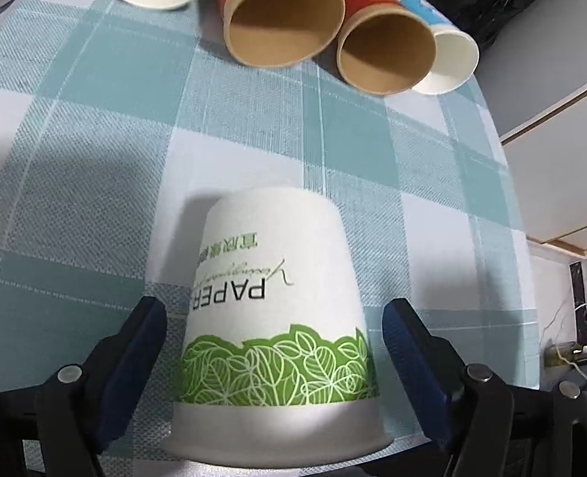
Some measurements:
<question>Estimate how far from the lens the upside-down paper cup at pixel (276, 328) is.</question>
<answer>The range from the camera to the upside-down paper cup at pixel (276, 328) is 8.4 cm.</answer>
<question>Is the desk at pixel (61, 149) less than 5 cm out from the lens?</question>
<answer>no</answer>
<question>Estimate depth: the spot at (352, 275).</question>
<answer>The distance between the camera and the spot at (352, 275) comes out to 10.8 cm.</answer>
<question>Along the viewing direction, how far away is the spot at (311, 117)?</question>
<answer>In this image, the depth of the spot at (311, 117) is roughly 19.4 cm.</answer>
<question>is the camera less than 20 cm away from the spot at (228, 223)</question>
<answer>yes</answer>
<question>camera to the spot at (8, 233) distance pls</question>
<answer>Along the camera's viewing axis, the spot at (8, 233) is 10.1 cm out.</answer>
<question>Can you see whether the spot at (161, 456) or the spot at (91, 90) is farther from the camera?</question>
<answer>Comparing how far the spot at (161, 456) and the spot at (91, 90) are from the camera, the farther is the spot at (91, 90).</answer>
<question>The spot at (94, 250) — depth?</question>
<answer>The spot at (94, 250) is at a depth of 11.8 cm.</answer>
